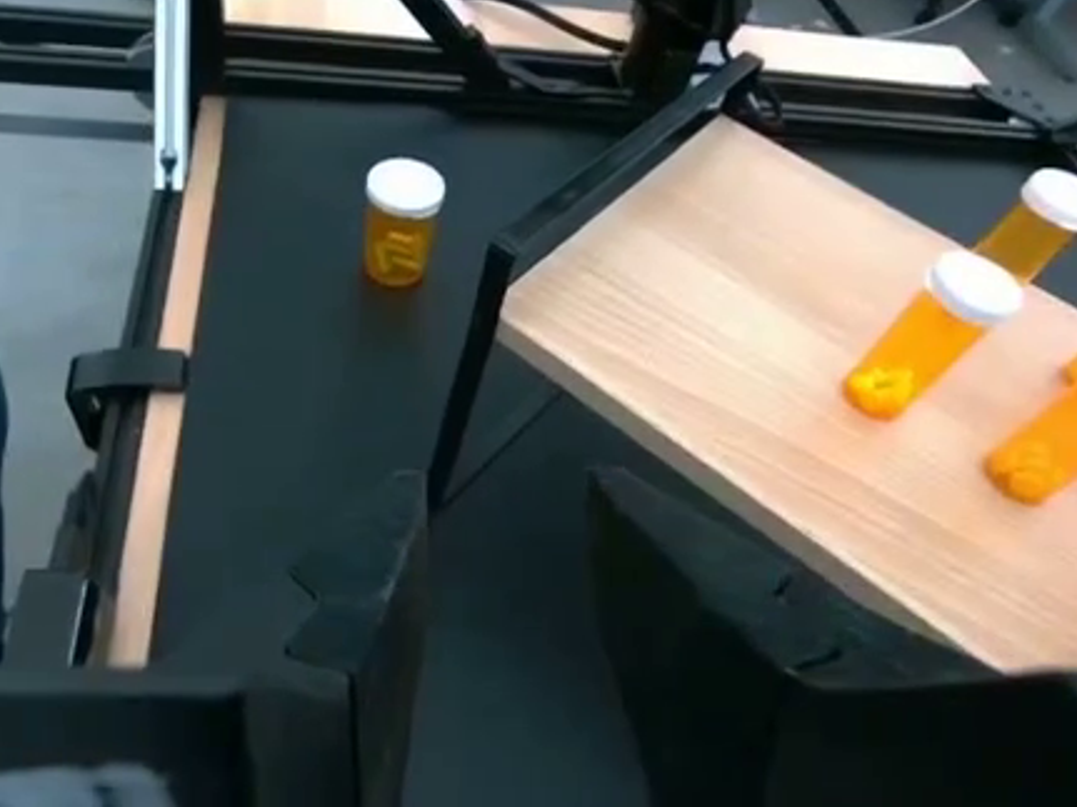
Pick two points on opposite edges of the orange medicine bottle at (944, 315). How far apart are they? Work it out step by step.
Real size ≈ 6.3 cm
Opposite edges: (855, 405), (995, 266)
Apparent size = √((995 - 855)² + (405 - 266)²) = 197 px
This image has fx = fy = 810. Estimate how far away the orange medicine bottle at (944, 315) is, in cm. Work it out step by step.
Distance = focal length · real size / apparent size = 810 · 6.3 / 197 = 25.9 cm
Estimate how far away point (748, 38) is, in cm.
76.5
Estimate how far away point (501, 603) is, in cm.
38.3
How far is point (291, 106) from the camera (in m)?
0.604
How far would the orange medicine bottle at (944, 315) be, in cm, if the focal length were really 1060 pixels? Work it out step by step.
Distance = focal length · real size / apparent size = 1060 · 6.3 / 197 = 33.9 cm
